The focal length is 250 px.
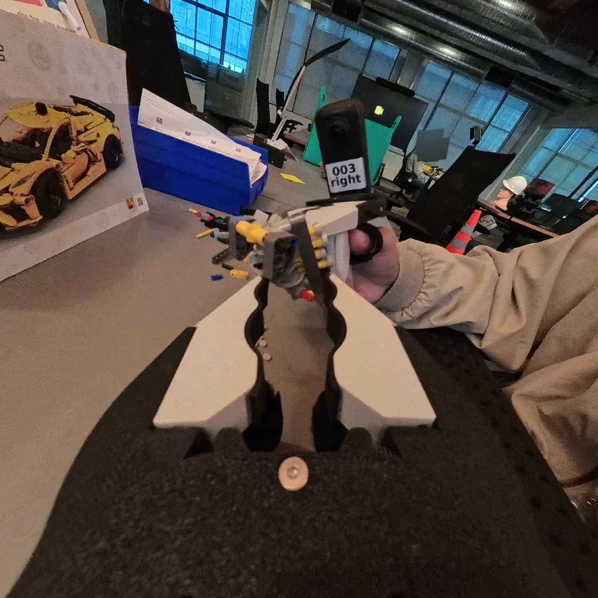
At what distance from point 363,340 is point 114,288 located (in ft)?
0.917

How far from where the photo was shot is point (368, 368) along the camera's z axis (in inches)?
3.04

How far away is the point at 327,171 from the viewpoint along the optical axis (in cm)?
26.5

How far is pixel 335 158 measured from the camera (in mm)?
253

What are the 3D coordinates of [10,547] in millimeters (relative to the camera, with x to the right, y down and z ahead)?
(-137, 118, 120)

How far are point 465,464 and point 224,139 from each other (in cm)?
68.6

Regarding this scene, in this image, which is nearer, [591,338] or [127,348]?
[127,348]

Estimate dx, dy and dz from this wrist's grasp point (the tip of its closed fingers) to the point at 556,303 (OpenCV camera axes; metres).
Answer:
(0.341, 0.021, 0.180)

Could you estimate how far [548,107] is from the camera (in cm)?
491.6

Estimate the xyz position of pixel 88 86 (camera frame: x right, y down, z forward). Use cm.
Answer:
(-22.7, -23.0, 27.1)

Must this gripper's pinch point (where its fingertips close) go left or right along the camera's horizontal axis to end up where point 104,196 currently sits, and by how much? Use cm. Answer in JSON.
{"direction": "left", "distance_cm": 25.1}

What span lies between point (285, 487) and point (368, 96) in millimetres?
6043

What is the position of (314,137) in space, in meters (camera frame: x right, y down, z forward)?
(0.076, -0.814, 1.267)

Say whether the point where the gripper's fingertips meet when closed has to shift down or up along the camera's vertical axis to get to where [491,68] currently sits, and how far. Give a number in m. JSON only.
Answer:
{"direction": "up", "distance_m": 4.402}

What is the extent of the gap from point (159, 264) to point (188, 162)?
233 millimetres

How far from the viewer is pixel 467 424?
6.2 centimetres

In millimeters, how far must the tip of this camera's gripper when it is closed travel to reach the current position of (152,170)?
458

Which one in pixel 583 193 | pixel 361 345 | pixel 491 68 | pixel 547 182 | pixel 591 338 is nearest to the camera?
pixel 361 345

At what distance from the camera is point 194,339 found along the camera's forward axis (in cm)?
8.8

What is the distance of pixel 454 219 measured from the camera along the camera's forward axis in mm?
1088

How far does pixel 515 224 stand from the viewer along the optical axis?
2637 millimetres

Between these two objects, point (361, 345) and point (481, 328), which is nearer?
point (361, 345)

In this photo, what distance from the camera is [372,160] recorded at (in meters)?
1.263

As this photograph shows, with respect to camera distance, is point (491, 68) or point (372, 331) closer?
point (372, 331)

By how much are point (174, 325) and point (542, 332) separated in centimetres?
47.8

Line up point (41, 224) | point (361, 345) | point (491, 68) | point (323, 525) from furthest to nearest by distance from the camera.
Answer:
1. point (491, 68)
2. point (41, 224)
3. point (361, 345)
4. point (323, 525)

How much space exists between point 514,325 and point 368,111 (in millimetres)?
5650
